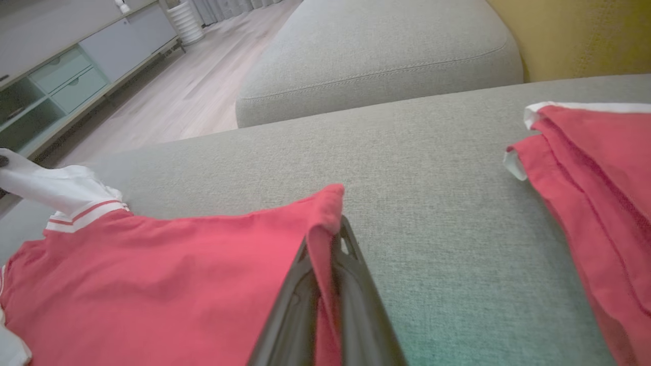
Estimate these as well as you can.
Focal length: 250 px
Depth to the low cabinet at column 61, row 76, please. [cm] That's 156.4 centimetres.
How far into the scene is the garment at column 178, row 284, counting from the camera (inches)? The camera is 6.7 inches from the garment at column 178, row 284.
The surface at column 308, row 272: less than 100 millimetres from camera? Yes.
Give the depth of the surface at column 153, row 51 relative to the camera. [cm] The depth is 222.7 centimetres.
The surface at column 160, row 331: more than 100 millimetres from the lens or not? Yes.
